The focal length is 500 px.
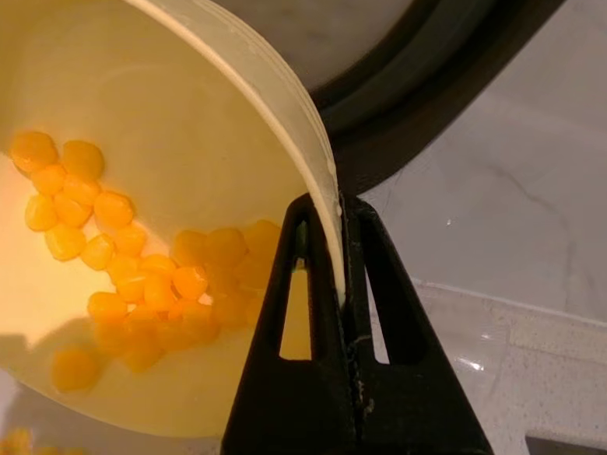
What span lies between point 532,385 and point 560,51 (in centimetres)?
28.6

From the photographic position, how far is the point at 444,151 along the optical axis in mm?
373

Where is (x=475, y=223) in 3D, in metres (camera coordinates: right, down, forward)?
(0.138, -0.003, 0.410)

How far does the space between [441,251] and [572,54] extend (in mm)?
177

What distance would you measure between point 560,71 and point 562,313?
230mm

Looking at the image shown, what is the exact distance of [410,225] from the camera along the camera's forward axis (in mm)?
416

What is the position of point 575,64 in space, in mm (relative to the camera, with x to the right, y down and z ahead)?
(174, -104, 326)

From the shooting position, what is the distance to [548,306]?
455 millimetres

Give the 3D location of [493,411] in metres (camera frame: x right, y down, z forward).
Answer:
(0.157, 0.153, 0.417)

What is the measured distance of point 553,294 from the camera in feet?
1.467

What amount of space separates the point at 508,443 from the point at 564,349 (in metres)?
0.128

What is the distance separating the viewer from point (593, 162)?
36.7cm

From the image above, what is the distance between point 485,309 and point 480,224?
3.71 inches

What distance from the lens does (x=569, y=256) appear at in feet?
1.372

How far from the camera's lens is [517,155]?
37.1 cm

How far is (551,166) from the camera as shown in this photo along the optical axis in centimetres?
37.3

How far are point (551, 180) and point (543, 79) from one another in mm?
82

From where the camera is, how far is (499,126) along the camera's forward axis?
358mm
